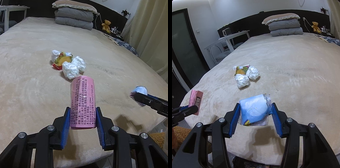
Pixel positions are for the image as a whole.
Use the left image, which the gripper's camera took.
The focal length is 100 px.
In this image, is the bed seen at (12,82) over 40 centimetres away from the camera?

Nope

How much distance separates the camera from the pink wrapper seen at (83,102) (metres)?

0.103 metres from the camera.

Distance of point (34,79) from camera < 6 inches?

Nope

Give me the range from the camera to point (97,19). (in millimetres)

I'd say 1707 millimetres.

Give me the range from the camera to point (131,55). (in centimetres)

Close to 96.3 centimetres.

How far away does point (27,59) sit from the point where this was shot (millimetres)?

Estimated at 291 millimetres.

